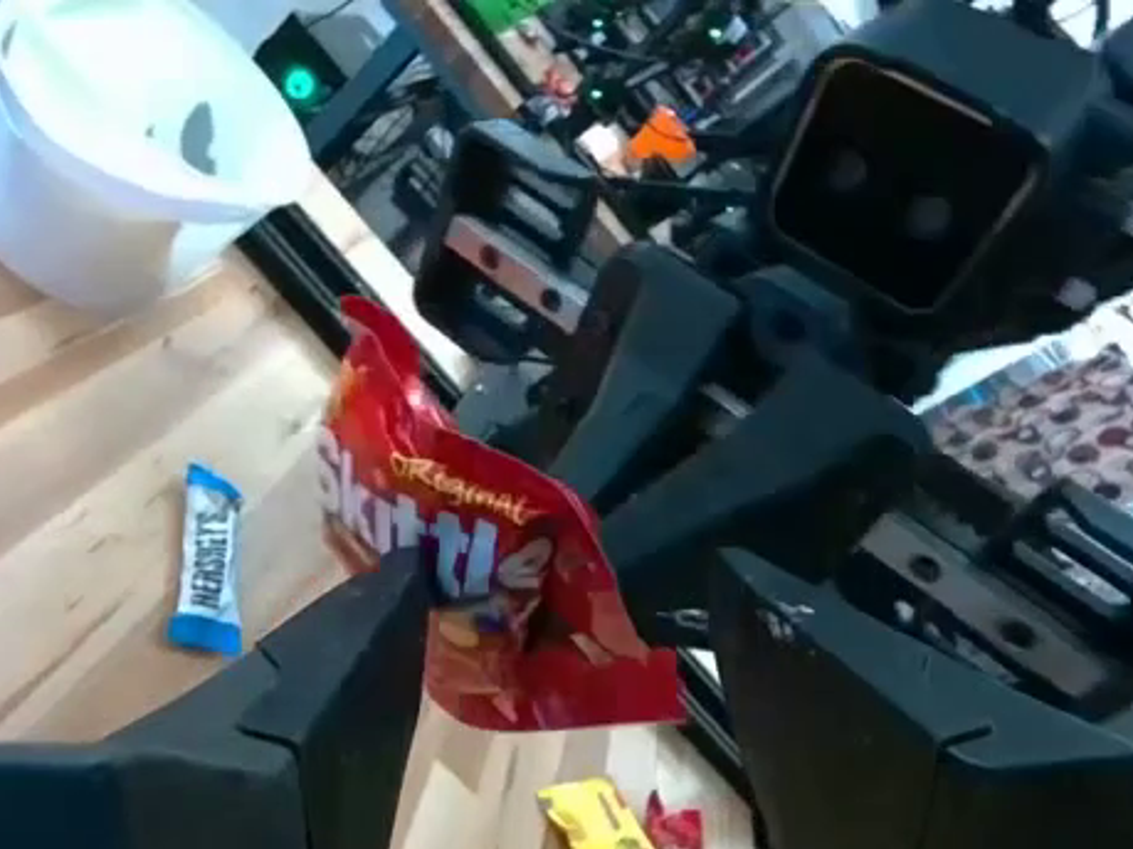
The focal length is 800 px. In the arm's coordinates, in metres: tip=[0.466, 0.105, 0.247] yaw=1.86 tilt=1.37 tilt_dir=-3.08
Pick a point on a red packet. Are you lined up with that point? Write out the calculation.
Red packet: pixel (539, 657)
Spot straight below the gripper: (577, 590)
Offset right in the image: about 0.006 m, ignoring height (the point only appears left of the landing spot because of the viewpoint)
Offset up in the image: about -0.002 m
Image right, in the arm's axes = (cos(yaw), sin(yaw)) = (cos(1.86), sin(1.86)) = (-0.285, 0.958)
Image up, in the arm's axes = (-sin(yaw), cos(yaw)) = (-0.958, -0.285)
Move = offset right * image right + offset up * image up = 0.006 * (-0.285, 0.958) + (-0.002) * (-0.958, -0.285) = (0.000, 0.006) m
Goal = tip + move = (0.466, 0.105) + (0.000, 0.006) = (0.466, 0.111) m
Length of the move = sqrt(0.000^2 + 0.006^2) = 0.006 m
Lined up (within 0.02 m)? 0.006 < 0.02, so yes
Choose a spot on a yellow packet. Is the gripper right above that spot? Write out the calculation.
Yellow packet: pixel (605, 823)
Spot straight below the gripper: (577, 590)
Offset right in the image: about 0.328 m
Offset up in the image: about 0.179 m, ignoring height (the point only appears below the landing spot because of the viewpoint)
Image right, in the arm's axes = (cos(yaw), sin(yaw)) = (cos(1.86), sin(1.86)) = (-0.285, 0.958)
Image up, in the arm's axes = (-sin(yaw), cos(yaw)) = (-0.958, -0.285)
Move = offset right * image right + offset up * image up = 0.328 * (-0.285, 0.958) + 0.179 * (-0.958, -0.285) = (-0.265, 0.263) m
Goal = tip + move = (0.466, 0.105) + (-0.265, 0.263) = (0.201, 0.368) m
Length of the move = sqrt((-0.265)^2 + 0.263^2) = 0.373 m
Lined up (within 0.02 m)? 0.373 >= 0.02, so no
